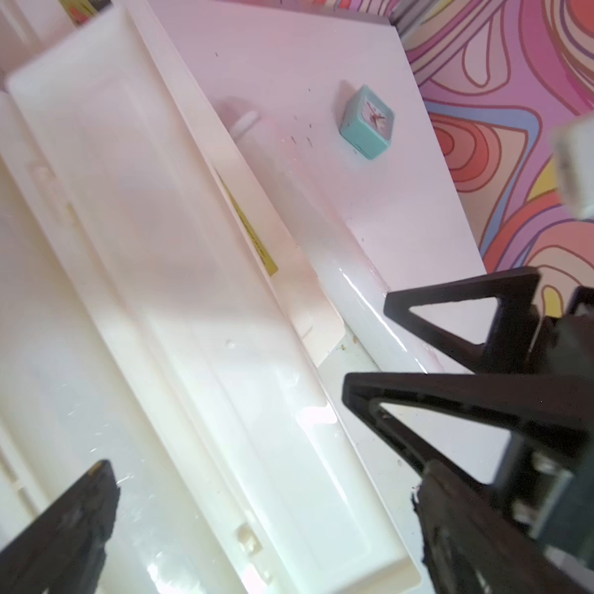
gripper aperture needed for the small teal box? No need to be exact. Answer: About 72 mm
